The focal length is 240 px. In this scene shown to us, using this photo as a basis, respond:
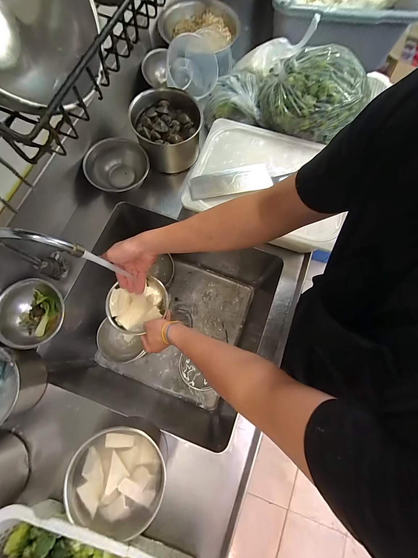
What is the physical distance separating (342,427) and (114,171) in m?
0.76

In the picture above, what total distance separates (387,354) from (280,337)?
396mm

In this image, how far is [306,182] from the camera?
336mm

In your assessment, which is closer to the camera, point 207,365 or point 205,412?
point 207,365

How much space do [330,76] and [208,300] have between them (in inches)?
29.67

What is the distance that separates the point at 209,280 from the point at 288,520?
1234mm

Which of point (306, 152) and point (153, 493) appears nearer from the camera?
point (153, 493)

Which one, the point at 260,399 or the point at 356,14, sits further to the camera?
the point at 356,14

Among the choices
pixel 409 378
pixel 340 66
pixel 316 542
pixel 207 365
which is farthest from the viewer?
pixel 316 542

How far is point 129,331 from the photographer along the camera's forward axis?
607 millimetres

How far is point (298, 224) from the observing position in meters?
0.42

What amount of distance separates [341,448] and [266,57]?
89.2 centimetres

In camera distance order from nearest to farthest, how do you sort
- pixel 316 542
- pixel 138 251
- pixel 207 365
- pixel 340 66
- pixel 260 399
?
1. pixel 260 399
2. pixel 207 365
3. pixel 138 251
4. pixel 340 66
5. pixel 316 542

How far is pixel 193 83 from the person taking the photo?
0.77 m

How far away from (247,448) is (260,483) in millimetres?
984

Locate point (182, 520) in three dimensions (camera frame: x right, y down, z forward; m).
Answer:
(-0.058, 0.517, 0.518)

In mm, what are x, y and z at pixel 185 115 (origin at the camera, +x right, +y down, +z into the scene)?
(-66, -450, 667)

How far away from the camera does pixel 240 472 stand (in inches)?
21.06

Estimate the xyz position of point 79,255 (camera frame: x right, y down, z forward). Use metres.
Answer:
(-0.235, -0.043, 0.440)

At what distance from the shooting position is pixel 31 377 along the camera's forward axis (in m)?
0.57

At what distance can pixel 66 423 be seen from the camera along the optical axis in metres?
0.62

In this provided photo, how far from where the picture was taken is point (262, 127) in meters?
0.68

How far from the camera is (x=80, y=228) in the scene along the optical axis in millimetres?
759
